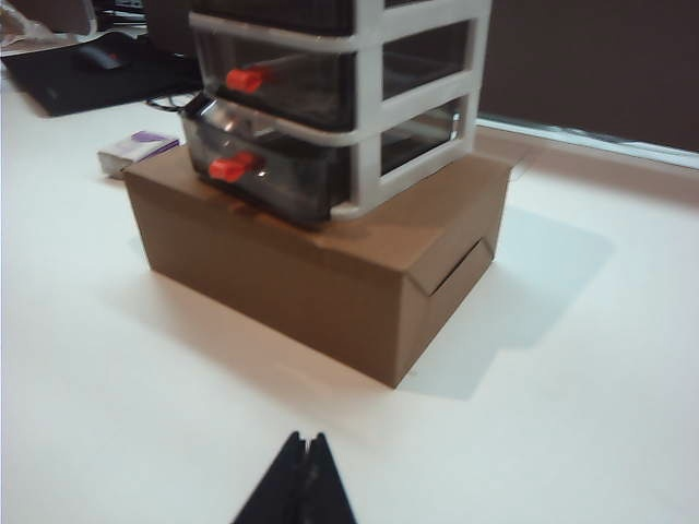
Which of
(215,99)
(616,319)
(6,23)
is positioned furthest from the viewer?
(6,23)

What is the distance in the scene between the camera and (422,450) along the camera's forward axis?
27.3 centimetres

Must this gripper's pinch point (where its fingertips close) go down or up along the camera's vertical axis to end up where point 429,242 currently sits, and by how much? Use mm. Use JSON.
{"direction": "up", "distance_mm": 47}

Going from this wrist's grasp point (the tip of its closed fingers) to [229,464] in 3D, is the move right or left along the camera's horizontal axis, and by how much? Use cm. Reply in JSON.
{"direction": "left", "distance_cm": 5.8}

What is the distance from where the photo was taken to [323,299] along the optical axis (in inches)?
11.94

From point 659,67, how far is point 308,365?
516 mm

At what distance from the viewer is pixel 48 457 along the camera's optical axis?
26.8 cm

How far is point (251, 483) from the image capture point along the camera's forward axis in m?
0.257

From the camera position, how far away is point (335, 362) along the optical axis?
12.79 inches

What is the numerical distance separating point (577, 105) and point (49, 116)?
720mm

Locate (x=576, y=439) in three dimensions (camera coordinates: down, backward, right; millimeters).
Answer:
(100, -279, 123)

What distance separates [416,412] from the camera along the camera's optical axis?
0.294m

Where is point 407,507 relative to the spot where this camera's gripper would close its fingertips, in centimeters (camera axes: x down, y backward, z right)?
(8.5, -15.1, 3.5)

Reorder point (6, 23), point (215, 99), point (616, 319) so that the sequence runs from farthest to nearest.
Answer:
1. point (6, 23)
2. point (616, 319)
3. point (215, 99)

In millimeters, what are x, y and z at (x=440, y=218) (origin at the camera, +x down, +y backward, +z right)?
(-25, -304, 52)

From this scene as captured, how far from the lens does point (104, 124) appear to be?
687 mm

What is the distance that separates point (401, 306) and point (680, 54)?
0.486 m

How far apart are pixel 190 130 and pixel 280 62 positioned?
9.3 centimetres

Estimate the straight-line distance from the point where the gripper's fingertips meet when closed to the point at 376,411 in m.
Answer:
0.206

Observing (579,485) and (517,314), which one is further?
(517,314)

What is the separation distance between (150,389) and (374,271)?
160mm

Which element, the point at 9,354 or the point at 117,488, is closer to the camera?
the point at 117,488

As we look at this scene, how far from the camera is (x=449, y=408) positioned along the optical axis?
0.295 metres

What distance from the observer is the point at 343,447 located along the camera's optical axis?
0.899 ft

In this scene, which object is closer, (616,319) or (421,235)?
(421,235)

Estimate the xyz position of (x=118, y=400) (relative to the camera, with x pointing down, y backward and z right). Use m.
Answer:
(0.084, -0.301, -0.143)

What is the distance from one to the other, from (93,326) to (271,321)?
0.127m
